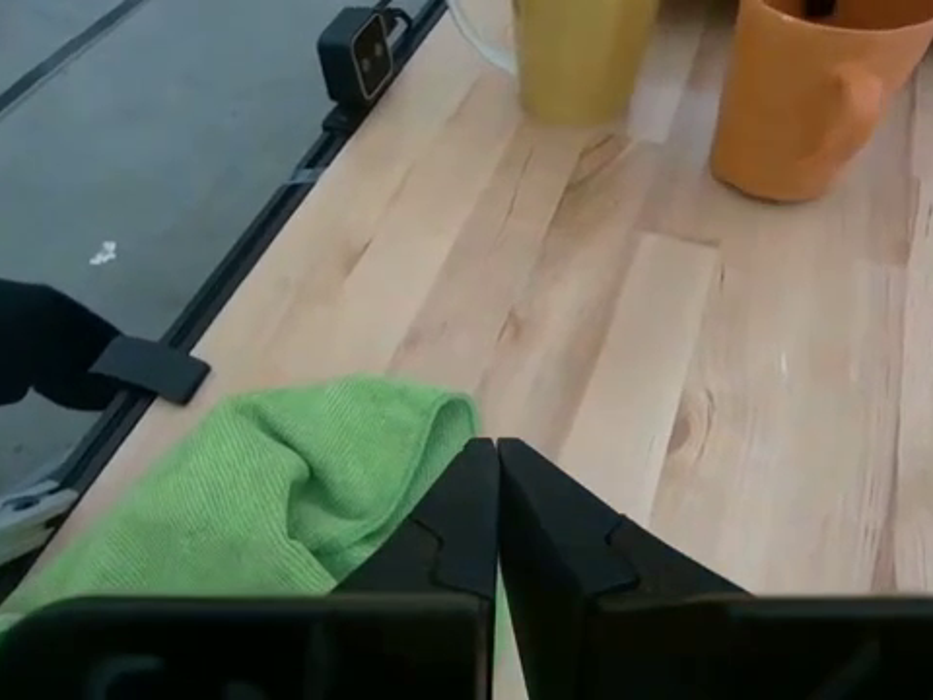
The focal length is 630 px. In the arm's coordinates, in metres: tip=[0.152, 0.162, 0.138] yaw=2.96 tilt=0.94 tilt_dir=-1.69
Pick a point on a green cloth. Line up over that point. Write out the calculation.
Green cloth: pixel (255, 510)
Spot straight below the gripper: (502, 631)
Offset right in the picture ≈ -0.090 m
Offset up in the picture ≈ 0.035 m
Picture right, in the arm's axes = (cos(yaw), sin(yaw)) = (cos(2.96), sin(2.96)) = (-0.984, 0.181)
Picture up, in the arm's axes = (-sin(yaw), cos(yaw)) = (-0.181, -0.984)
Move = offset right × picture right + offset up × picture up = -0.090 × (-0.984, 0.181) + 0.035 × (-0.181, -0.984) = (0.082, -0.051) m
Goal = tip + move = (0.152, 0.162) + (0.082, -0.051) = (0.234, 0.111) m
Distance to move = √(0.082² + (-0.051)²) = 0.097 m
Lined up to begin with (within 0.02 m)? 0.097 ≥ 0.02, so no
